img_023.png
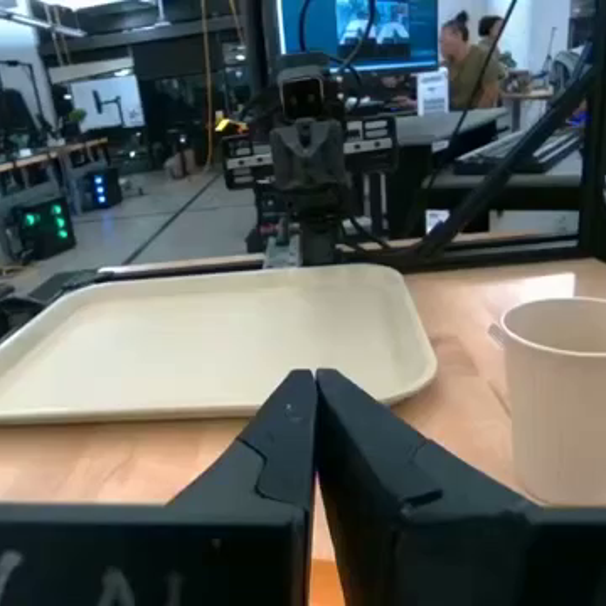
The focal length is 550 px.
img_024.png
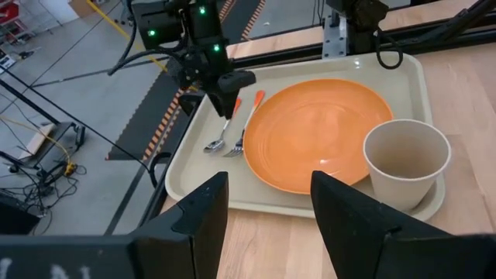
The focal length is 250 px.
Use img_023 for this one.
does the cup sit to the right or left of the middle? right
